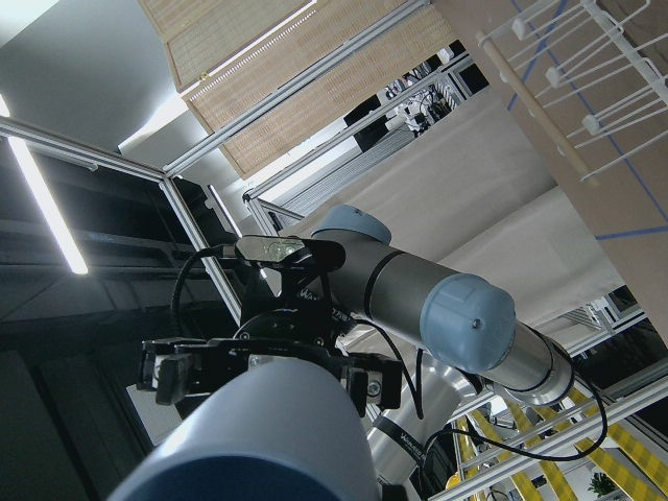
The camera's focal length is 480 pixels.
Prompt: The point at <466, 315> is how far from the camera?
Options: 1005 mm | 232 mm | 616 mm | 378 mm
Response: 378 mm

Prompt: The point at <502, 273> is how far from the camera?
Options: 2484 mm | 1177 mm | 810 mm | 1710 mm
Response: 1710 mm

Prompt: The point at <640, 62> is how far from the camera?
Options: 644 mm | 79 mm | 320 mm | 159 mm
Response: 644 mm

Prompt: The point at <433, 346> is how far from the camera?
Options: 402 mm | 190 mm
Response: 402 mm

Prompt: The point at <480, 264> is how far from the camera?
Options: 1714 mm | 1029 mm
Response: 1714 mm

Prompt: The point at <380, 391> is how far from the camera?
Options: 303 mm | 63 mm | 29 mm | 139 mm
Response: 303 mm

